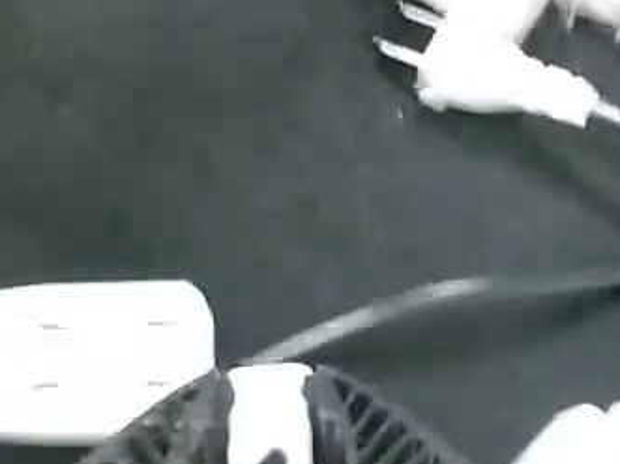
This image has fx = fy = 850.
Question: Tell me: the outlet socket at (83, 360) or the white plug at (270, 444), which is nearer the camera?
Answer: The white plug

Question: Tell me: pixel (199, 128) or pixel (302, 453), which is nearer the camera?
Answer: Pixel (302, 453)

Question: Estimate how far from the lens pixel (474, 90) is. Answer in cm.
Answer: 20.9 cm

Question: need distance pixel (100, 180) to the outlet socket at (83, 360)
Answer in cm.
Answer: 5.2 cm

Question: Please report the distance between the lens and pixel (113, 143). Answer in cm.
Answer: 20.8 cm

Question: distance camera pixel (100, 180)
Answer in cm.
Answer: 20.5 cm

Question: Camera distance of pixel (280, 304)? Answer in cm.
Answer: 19.9 cm

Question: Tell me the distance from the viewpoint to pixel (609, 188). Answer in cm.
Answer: 21.9 cm

